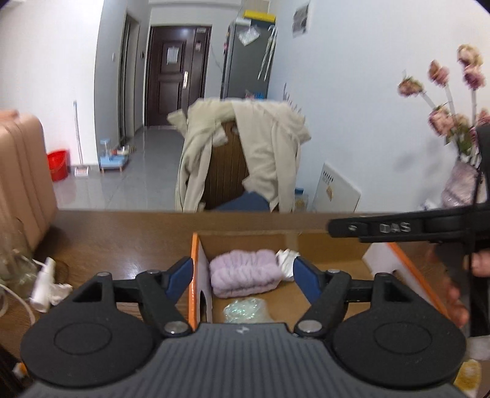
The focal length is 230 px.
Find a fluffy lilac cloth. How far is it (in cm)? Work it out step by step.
Pixel: (239, 272)
Edges: (210, 275), (280, 269)
Size in the image = sqrt((280 - 210)**2 + (275 - 269)**2) = 70 px
Physical size ~ 9.4 cm
Depth = focal length * physical size / size in the image = 230 * 9.4 / 70 = 30.9 cm
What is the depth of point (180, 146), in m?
3.123
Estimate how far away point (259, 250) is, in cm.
32.7
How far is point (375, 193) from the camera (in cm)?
92.6
